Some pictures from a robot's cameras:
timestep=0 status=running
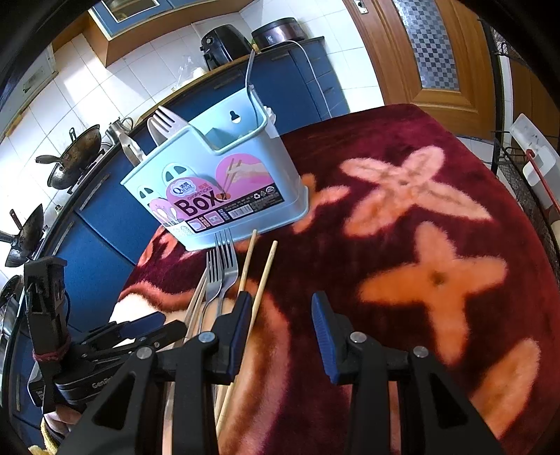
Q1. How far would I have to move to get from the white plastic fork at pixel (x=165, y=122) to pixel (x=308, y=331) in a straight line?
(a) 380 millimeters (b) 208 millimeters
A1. b

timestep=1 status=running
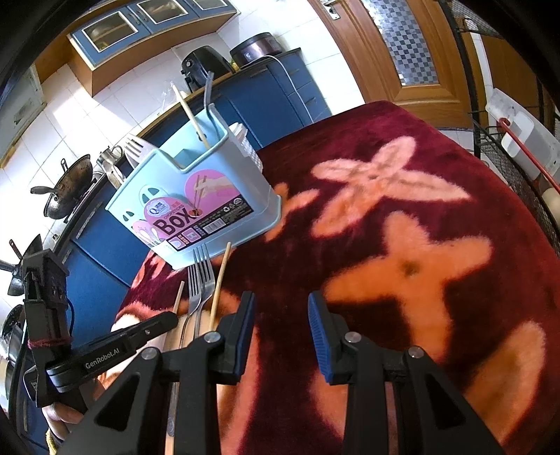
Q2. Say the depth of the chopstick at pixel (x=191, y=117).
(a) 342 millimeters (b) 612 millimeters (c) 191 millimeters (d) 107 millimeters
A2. c

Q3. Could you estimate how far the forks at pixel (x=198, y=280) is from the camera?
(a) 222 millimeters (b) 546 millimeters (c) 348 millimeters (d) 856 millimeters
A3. a

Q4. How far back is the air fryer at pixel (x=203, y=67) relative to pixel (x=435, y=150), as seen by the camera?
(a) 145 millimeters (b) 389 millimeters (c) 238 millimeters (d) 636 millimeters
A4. d

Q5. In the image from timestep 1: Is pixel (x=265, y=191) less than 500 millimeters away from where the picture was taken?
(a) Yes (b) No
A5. a

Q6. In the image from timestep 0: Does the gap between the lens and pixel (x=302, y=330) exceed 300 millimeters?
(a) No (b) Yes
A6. a

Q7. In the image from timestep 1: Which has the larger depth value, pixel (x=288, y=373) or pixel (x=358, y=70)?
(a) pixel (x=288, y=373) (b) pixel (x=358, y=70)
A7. b

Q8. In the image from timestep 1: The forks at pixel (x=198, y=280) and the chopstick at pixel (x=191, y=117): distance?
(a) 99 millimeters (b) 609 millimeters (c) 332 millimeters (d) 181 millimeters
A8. d

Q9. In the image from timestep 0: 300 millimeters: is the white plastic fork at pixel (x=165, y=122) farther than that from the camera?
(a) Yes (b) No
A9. b

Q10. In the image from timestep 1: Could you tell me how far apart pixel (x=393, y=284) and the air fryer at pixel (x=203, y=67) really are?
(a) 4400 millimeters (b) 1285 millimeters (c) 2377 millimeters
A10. b

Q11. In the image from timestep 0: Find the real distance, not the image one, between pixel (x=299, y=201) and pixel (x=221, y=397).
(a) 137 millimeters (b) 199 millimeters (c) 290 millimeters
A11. b

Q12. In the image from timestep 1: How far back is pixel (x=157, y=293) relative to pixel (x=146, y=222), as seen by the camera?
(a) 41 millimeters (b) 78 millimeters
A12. a

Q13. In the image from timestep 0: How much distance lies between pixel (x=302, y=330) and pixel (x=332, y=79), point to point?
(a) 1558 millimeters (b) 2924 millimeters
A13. a

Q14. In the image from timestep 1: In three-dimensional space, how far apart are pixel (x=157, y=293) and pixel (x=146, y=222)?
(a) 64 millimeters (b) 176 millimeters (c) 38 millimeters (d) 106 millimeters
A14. d

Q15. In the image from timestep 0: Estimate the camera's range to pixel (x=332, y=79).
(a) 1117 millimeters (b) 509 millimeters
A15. a

